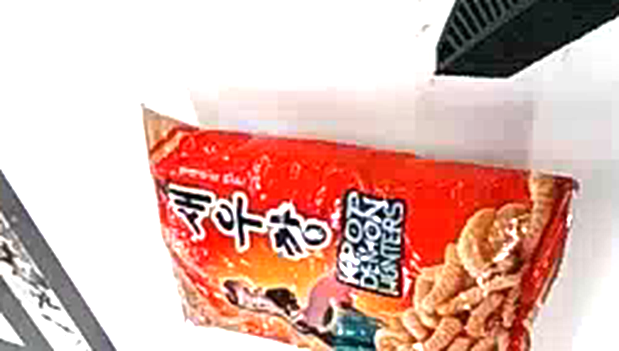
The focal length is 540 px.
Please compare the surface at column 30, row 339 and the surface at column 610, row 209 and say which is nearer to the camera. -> Out of the surface at column 30, row 339 and the surface at column 610, row 209, closest to the camera is the surface at column 610, row 209.
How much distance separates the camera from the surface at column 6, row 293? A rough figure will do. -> The distance between the lens and the surface at column 6, row 293 is 2.60m.
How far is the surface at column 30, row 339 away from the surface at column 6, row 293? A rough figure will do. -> The direct distance between the surface at column 30, row 339 and the surface at column 6, row 293 works out to 0.40m.
